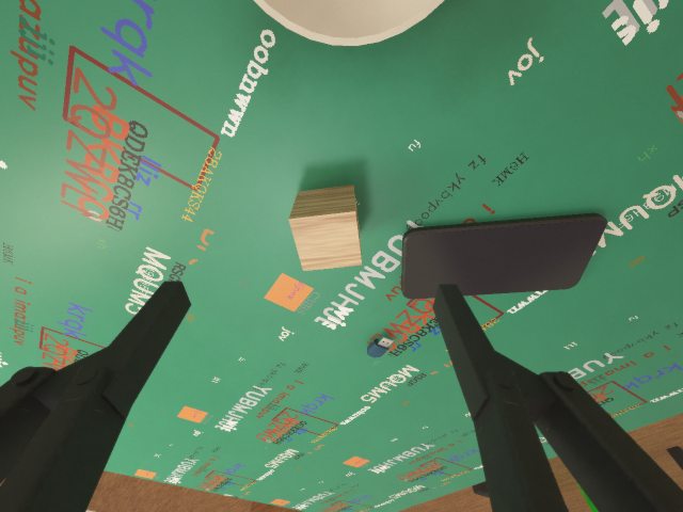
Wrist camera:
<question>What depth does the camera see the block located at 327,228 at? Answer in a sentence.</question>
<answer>The scene depth at the block located at 327,228 is 0.178 m.</answer>
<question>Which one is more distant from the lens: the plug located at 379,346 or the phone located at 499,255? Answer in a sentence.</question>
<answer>Of the plug located at 379,346 and the phone located at 499,255, the one sitting further away is the plug.</answer>
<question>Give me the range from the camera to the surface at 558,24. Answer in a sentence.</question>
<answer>The z-distance from the camera to the surface at 558,24 is 0.150 m.</answer>
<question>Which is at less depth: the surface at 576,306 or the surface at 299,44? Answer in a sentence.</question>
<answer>Of the surface at 576,306 and the surface at 299,44, the lower depth value goes to the surface at 299,44.</answer>
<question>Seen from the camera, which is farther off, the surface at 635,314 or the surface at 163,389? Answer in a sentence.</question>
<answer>Of the surface at 635,314 and the surface at 163,389, the more distant from the viewpoint is the surface at 163,389.</answer>
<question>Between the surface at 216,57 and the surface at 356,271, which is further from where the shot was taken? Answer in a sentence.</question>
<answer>Of the pair the surface at 356,271 and the surface at 216,57, the one farther out is the surface at 356,271.</answer>
